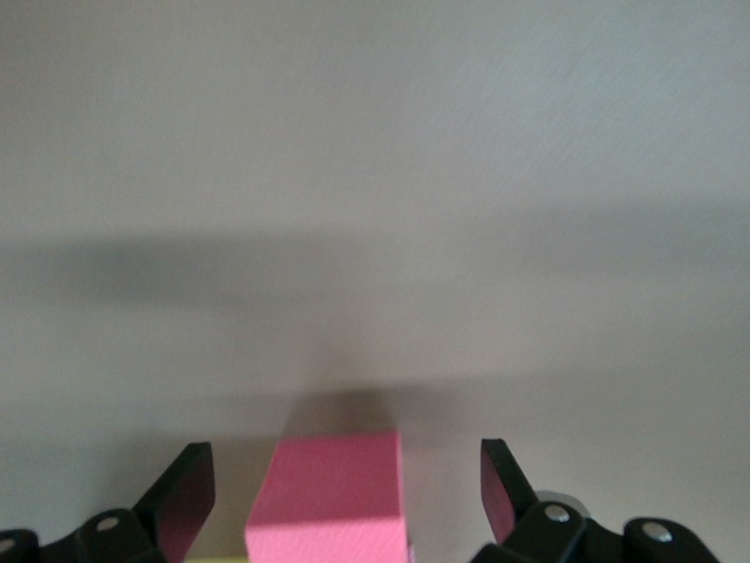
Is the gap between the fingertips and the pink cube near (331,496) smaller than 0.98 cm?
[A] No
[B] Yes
A
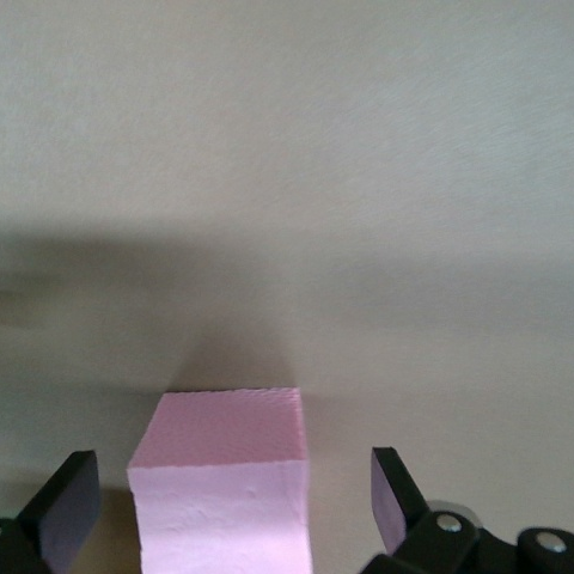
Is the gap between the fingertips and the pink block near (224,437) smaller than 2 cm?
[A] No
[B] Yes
B
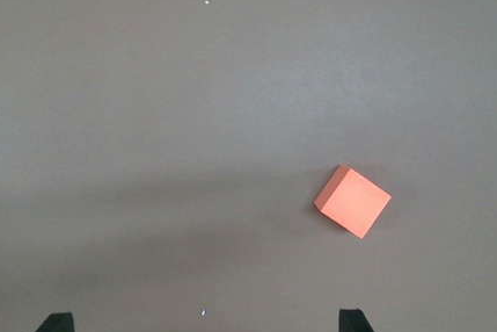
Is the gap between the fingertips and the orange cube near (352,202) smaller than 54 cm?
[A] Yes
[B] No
A
